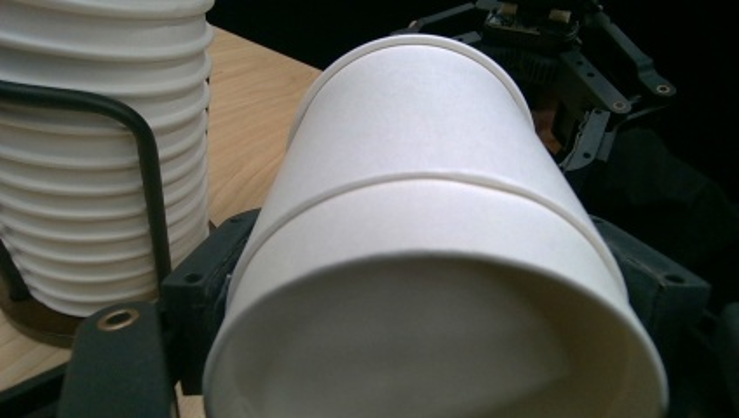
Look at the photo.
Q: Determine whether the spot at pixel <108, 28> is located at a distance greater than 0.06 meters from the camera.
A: Yes
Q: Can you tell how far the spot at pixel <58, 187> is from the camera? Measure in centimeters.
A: 13.6 centimeters.
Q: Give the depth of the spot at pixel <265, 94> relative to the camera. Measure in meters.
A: Close to 0.454 meters.
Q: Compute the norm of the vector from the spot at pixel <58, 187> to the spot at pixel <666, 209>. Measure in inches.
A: I'd say 13.8 inches.
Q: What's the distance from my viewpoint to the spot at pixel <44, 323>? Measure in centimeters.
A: The spot at pixel <44, 323> sits about 17.5 centimeters away.
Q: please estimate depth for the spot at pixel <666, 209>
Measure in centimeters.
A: Roughly 26.7 centimeters.
